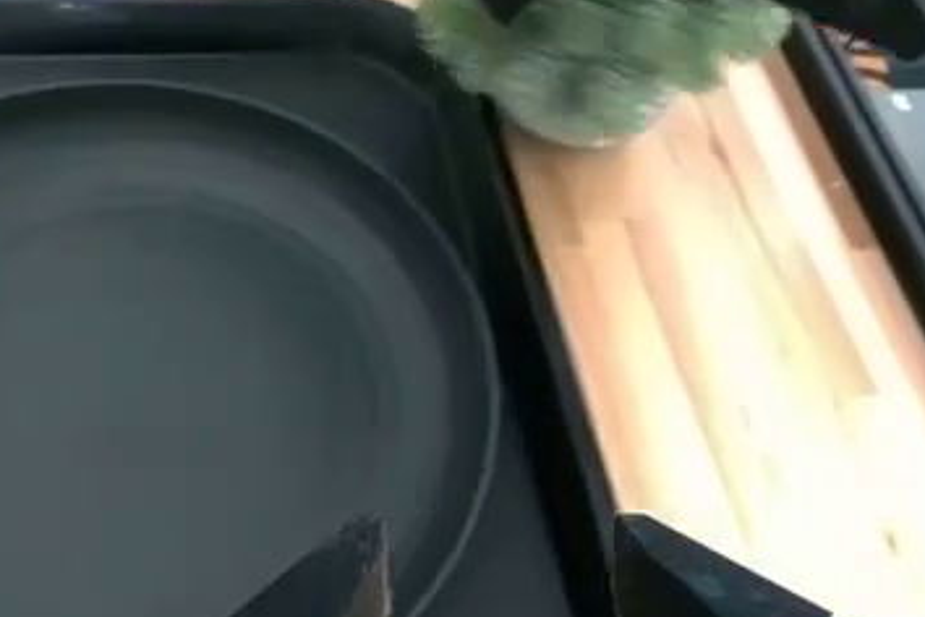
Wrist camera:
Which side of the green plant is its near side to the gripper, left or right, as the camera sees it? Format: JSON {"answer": "left"}
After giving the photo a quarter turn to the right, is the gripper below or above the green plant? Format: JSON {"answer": "above"}
